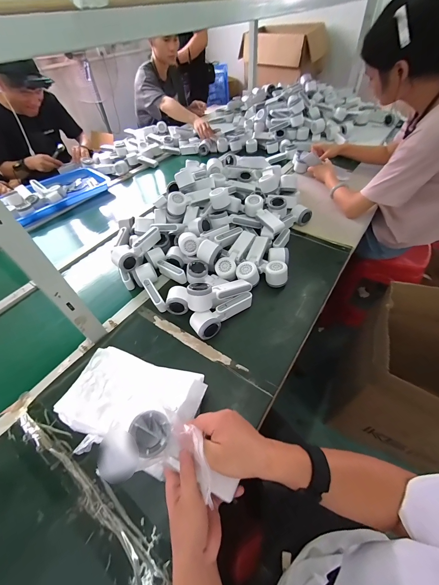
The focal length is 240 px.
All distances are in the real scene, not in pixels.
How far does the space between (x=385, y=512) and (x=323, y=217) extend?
0.852 meters

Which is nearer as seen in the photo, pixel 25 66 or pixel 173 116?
pixel 25 66

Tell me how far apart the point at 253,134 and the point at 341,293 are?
3.163 feet

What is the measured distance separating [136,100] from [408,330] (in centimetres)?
208.8

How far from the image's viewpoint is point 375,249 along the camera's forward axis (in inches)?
40.07

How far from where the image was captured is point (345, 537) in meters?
0.438

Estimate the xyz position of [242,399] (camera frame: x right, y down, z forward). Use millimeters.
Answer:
(46, 214, 490)

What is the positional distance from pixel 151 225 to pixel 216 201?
0.218m

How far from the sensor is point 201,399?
0.461 meters

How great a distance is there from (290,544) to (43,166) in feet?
5.634

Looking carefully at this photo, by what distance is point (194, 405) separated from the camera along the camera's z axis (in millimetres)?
452

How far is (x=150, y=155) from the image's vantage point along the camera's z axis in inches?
52.70

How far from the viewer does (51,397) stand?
509mm

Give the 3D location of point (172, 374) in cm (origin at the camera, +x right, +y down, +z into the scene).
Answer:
(-9.6, 16.8, 50.0)

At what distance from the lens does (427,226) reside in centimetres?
88.1

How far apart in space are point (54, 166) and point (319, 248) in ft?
4.509

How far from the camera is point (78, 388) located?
18.18 inches

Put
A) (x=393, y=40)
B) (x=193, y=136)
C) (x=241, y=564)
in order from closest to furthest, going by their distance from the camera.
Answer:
(x=241, y=564)
(x=393, y=40)
(x=193, y=136)

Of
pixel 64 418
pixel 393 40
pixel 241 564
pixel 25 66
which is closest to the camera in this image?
pixel 64 418

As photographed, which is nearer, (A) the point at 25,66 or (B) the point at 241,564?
(B) the point at 241,564

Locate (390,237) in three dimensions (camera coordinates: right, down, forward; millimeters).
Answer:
(660, -213, 942)

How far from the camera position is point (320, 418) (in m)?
1.115

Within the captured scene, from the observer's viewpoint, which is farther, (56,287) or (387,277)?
(387,277)
